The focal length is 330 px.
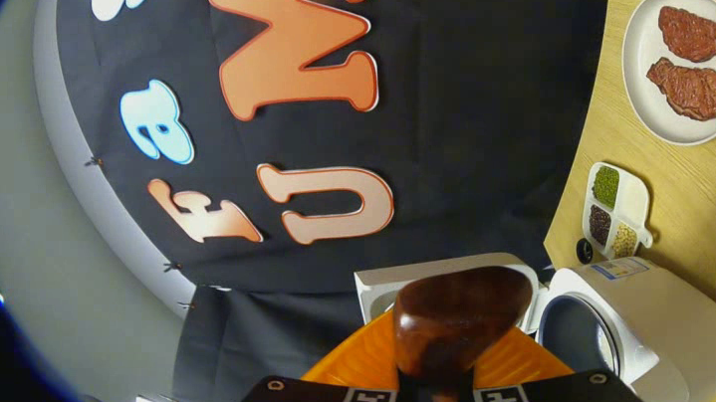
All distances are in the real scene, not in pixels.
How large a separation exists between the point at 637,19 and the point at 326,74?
515 millimetres

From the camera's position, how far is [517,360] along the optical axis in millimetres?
88

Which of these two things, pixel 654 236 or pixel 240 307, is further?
pixel 240 307

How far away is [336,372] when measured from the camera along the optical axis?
0.308 ft

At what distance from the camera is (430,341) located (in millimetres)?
77

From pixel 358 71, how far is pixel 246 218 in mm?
569

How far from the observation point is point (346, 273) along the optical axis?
1.038 m

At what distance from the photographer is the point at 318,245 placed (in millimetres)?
956

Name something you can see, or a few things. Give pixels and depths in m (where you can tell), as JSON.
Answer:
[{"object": "white plate", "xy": [637, 84], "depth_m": 0.278}, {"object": "rice cooker", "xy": [667, 332]}, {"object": "spoon", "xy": [453, 322], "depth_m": 0.074}, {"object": "small divided seasoning dish", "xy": [615, 208], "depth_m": 0.376}]

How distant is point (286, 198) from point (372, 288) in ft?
1.743

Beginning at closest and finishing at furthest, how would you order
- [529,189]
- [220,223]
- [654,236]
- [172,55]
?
[654,236] < [172,55] < [529,189] < [220,223]

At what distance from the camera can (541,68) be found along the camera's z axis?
1.558 ft

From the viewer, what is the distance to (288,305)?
3.698ft

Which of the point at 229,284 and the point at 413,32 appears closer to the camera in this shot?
the point at 413,32

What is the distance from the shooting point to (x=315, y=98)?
22.20 inches

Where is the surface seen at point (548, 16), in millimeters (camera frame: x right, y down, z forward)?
(320, -366, 397)

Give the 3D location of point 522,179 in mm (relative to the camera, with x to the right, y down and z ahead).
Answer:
(386, -51, 685)

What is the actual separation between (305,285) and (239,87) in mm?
797
